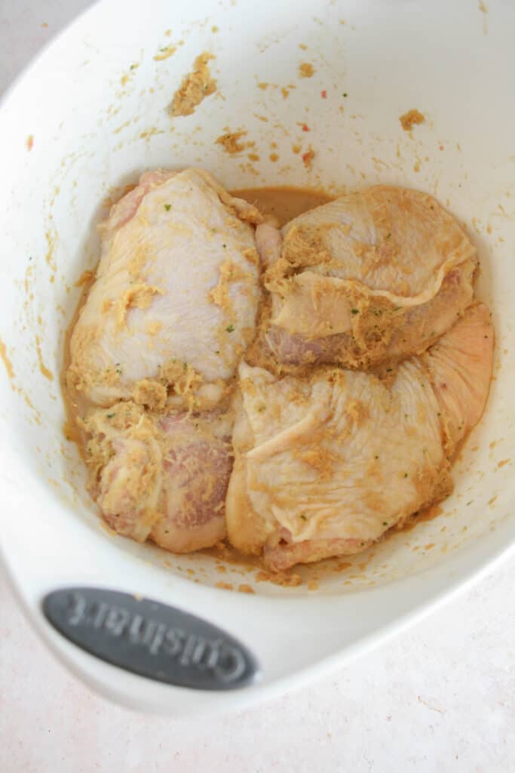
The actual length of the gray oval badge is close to 0.075 meters.
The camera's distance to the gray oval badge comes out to 0.346 meters.
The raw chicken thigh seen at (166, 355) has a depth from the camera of 0.446 meters.
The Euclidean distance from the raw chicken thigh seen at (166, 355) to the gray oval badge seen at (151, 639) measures 0.140 meters.
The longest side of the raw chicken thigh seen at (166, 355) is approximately 0.157 meters.
